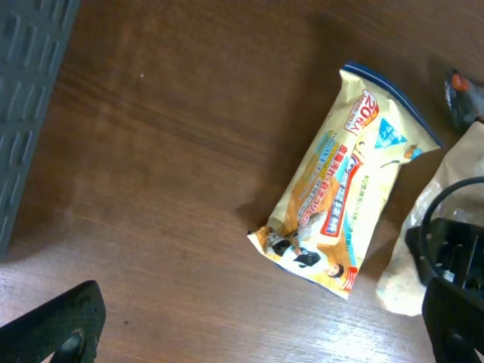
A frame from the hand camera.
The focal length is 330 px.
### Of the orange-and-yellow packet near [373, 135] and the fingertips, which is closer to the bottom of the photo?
The fingertips

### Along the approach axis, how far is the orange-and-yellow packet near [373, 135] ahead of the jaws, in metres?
0.224 m

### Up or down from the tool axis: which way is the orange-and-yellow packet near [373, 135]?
Down

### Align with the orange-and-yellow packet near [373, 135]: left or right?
Right

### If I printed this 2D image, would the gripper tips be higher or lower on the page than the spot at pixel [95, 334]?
Higher

